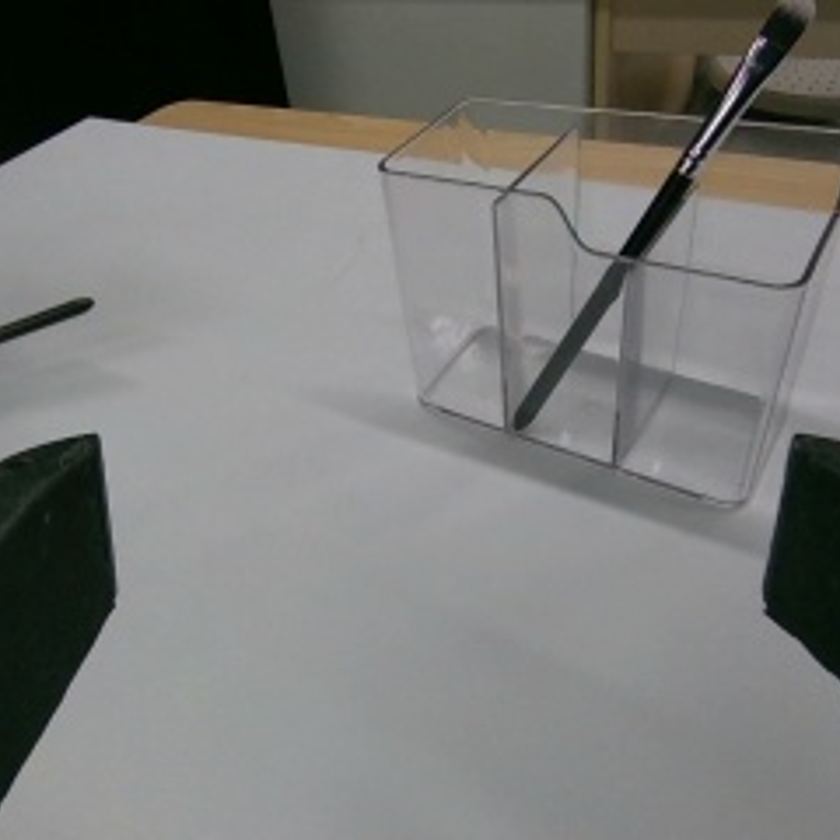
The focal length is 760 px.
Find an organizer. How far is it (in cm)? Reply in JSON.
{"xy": [523, 180], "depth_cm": 23.0}
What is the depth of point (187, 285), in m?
0.409
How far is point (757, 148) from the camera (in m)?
0.227
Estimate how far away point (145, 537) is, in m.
0.277
